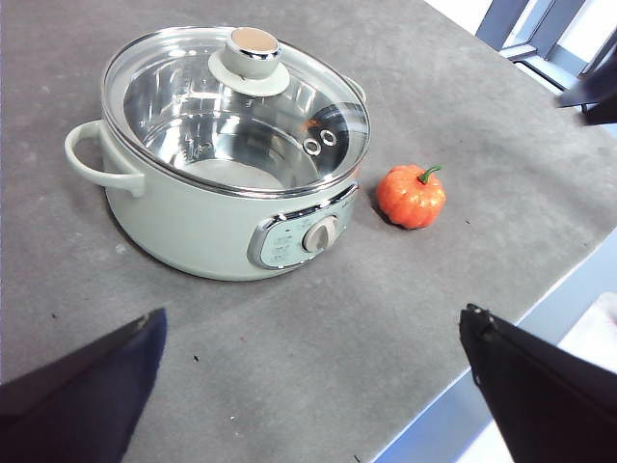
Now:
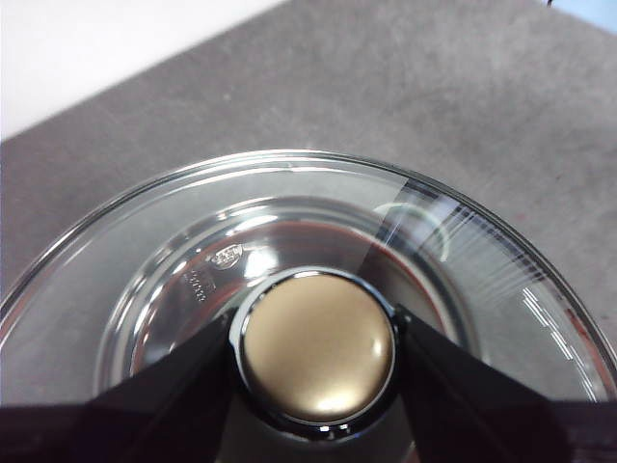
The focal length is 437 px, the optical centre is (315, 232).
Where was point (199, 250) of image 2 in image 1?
out of view
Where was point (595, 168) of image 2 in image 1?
[489, 144]
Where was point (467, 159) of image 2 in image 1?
[398, 113]
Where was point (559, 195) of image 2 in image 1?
[459, 151]
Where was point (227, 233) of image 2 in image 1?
out of view
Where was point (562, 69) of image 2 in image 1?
[485, 84]
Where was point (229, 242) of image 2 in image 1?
out of view
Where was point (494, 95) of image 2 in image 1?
[430, 83]
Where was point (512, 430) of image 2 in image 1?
on the gripper
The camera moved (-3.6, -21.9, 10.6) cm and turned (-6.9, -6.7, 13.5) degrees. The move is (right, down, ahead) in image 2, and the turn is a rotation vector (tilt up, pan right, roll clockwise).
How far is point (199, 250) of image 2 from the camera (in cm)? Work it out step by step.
Match in image 1: out of view, so can't triangulate
Depth by eye ≈ 19.2 cm
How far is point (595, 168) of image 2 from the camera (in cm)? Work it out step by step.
Match in image 1: (489, 144)
Lens distortion: small
Corrected for the turn = (489, 144) rotated by (6.9, 6.7, -13.5) degrees = (524, 33)
Parallax in y = 33 − 168 = -135 px
Pixels from centre = 33 − 232 = -199 px
Depth = (focal length × move down − pixels from centre × move ahead) ÷ parallax = (437 × (-21.9) − (-199) × 10.6) ÷ (-135) = (-9570.3 − (-2109.4)) ÷ (-135) = -7460.9 ÷ (-135) = 55.3 cm
